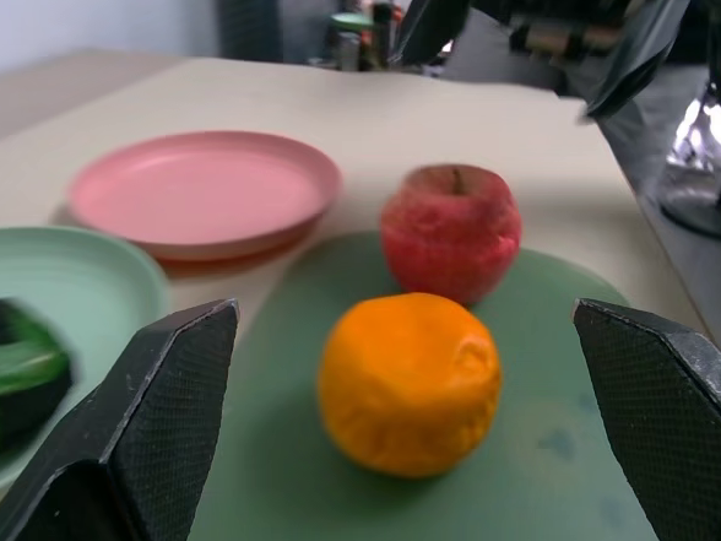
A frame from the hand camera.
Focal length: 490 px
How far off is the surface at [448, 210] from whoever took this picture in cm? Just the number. 23.5
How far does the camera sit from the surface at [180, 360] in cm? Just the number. 7.3
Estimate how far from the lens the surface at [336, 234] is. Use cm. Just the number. 33.4
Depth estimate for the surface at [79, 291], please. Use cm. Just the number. 26.3
